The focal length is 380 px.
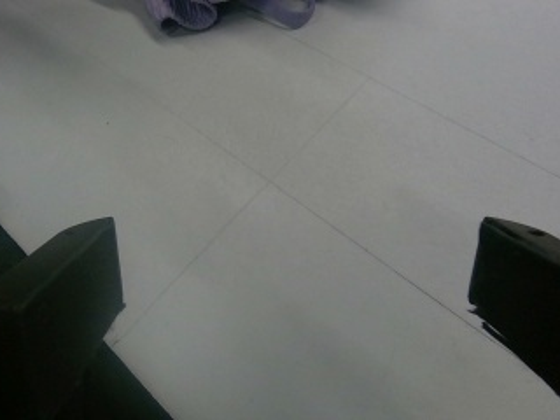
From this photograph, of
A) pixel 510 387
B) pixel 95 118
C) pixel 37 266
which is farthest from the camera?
pixel 95 118

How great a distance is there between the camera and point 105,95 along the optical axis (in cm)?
23.2

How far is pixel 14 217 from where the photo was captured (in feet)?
0.643

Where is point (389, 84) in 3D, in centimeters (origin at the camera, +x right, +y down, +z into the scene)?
(6.4, -7.4, 22.7)

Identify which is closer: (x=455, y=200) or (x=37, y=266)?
(x=37, y=266)

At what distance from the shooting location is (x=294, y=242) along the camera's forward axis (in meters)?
0.185

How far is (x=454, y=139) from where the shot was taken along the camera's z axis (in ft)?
0.685

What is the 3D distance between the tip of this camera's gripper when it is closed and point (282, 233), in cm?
7.5

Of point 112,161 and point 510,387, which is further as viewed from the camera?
point 112,161

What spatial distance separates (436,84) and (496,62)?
41 mm

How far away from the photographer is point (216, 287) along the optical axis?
0.177m

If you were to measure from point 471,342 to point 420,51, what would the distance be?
17.1cm

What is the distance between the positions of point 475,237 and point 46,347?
18.0 cm

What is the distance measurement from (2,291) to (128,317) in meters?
0.123

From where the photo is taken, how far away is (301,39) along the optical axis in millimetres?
247

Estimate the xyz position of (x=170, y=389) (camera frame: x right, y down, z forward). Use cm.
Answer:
(-4.6, 7.6, 15.8)

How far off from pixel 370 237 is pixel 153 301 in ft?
0.352

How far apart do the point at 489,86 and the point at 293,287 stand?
0.164 metres

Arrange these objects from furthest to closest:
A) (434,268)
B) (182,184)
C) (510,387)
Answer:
(182,184) > (434,268) > (510,387)

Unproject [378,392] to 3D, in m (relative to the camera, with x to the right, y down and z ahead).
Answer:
(0.040, 0.074, 0.155)

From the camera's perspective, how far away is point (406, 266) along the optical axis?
17.8 cm

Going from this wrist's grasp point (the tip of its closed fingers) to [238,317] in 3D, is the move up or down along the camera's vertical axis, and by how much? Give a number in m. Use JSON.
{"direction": "down", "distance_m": 0.042}

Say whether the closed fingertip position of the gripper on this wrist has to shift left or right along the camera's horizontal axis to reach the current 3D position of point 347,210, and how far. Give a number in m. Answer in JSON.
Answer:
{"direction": "right", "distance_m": 0.030}

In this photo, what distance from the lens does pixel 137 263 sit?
183 millimetres

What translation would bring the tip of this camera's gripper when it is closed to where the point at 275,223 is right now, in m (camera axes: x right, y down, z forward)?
(-0.005, 0.000, 0.078)

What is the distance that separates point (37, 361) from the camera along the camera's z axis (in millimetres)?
56

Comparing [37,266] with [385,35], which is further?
[385,35]
